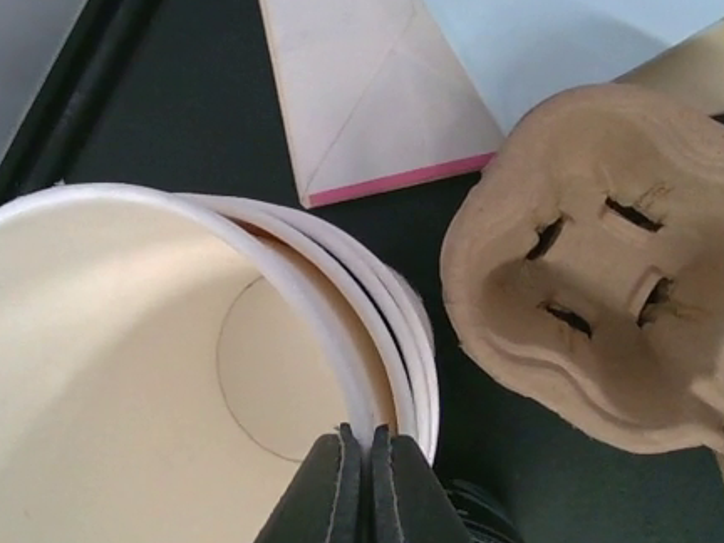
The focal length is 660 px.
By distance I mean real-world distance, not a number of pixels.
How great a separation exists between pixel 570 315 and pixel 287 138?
5.33 inches

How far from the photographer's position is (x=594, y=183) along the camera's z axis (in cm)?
24.3

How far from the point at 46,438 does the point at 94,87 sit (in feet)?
0.73

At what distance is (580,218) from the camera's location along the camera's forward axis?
0.808 feet

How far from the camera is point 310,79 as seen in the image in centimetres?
27.4

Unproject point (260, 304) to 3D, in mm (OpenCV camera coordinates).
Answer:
(-28, 9, 181)

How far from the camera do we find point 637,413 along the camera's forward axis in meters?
0.21

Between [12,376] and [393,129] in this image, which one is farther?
[393,129]

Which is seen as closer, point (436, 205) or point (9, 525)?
point (9, 525)

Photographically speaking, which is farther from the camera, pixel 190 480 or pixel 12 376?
pixel 190 480

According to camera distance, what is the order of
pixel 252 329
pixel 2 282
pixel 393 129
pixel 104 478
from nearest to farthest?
pixel 2 282 < pixel 104 478 < pixel 252 329 < pixel 393 129

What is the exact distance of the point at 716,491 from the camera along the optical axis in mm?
265

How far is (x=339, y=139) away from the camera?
27.2 cm

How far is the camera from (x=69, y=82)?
1.104 ft

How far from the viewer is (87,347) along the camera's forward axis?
14.9 cm

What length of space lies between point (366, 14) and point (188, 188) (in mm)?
111

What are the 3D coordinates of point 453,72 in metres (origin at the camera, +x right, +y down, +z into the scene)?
(0.037, -0.080, 0.261)

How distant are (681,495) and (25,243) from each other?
0.26 m

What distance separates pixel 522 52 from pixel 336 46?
0.08m

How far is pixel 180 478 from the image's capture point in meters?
0.17

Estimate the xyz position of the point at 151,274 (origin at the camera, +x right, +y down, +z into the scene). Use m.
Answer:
(-0.048, 0.001, 0.149)

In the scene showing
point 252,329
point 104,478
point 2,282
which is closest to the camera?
point 2,282
